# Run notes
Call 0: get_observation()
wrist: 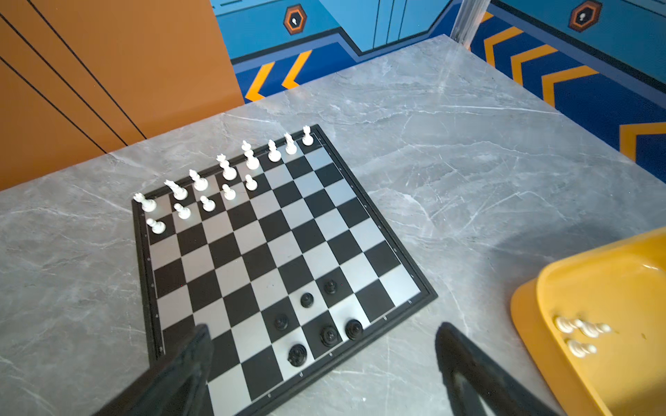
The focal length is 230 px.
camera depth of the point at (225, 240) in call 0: 32 cm
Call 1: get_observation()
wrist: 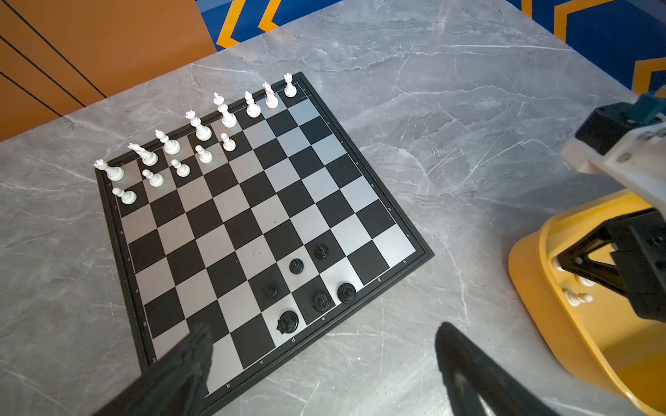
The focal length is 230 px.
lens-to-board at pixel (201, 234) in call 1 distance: 28 cm
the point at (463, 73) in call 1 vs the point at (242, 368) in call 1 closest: the point at (242, 368) in call 1
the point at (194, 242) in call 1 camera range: 27 cm
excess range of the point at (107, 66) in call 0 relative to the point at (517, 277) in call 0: 5 cm
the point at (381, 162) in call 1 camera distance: 33 cm
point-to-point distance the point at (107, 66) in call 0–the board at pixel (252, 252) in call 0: 35 cm
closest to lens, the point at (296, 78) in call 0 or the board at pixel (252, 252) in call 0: the board at pixel (252, 252) in call 0
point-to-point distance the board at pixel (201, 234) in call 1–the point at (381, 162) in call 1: 25 cm
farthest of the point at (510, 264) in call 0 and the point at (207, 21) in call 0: the point at (207, 21) in call 0
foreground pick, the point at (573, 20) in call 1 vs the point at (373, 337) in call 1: the point at (373, 337) in call 1
